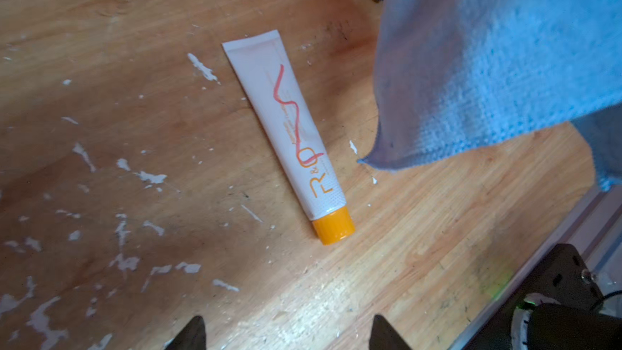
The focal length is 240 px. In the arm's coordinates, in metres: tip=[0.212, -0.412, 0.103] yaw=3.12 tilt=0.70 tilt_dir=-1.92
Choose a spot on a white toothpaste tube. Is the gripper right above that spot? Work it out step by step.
White toothpaste tube: at (258, 57)
Where the gripper would land: (255, 289)
Offset right in the picture ≈ -0.002 m
Offset up in the picture ≈ 0.170 m
Picture right, in the arm's axes = (cos(yaw), sin(yaw)) = (cos(3.12), sin(3.12)) = (-1.000, 0.022)
Picture up, in the arm's axes = (-sin(yaw), cos(yaw)) = (-0.022, -1.000)
Move = offset right × picture right + offset up × picture up = -0.002 × (-1.000, 0.022) + 0.170 × (-0.022, -1.000) = (-0.002, -0.170) m
New position = tip + move = (0.212, -0.412) + (-0.002, -0.170) = (0.210, -0.582) m
Length of the move = √((-0.002)² + (-0.170)²) = 0.170 m
Lined up (within 0.02 m)? 0.170 ≥ 0.02, so no
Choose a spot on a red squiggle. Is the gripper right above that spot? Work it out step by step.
Red squiggle: at (291, 102)
Where the gripper would land: (255, 289)
Offset right in the picture ≈ 0.023 m
Offset up in the picture ≈ 0.133 m
Picture right, in the arm's axes = (cos(yaw), sin(yaw)) = (cos(3.12), sin(3.12)) = (-1.000, 0.022)
Picture up, in the arm's axes = (-sin(yaw), cos(yaw)) = (-0.022, -1.000)
Move = offset right × picture right + offset up × picture up = 0.023 × (-1.000, 0.022) + 0.133 × (-0.022, -1.000) = (-0.026, -0.132) m
New position = tip + move = (0.212, -0.412) + (-0.026, -0.132) = (0.186, -0.544) m
Length of the move = √((-0.026)² + (-0.132)²) = 0.135 m
Lined up (within 0.02 m)? 0.135 ≥ 0.02, so no
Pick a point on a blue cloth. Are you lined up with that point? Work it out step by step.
Blue cloth: at (500, 60)
Where the gripper would land: (255, 289)
Offset right in the picture ≈ 0.075 m
Offset up in the picture ≈ 0.095 m
Picture right, in the arm's axes = (cos(yaw), sin(yaw)) = (cos(3.12), sin(3.12)) = (-1.000, 0.022)
Picture up, in the arm's axes = (-sin(yaw), cos(yaw)) = (-0.022, -1.000)
Move = offset right × picture right + offset up × picture up = 0.075 × (-1.000, 0.022) + 0.095 × (-0.022, -1.000) = (-0.077, -0.093) m
New position = tip + move = (0.212, -0.412) + (-0.077, -0.093) = (0.135, -0.505) m
Length of the move = √((-0.077)² + (-0.093)²) = 0.121 m
Lined up (within 0.02 m)? 0.121 ≥ 0.02, so no
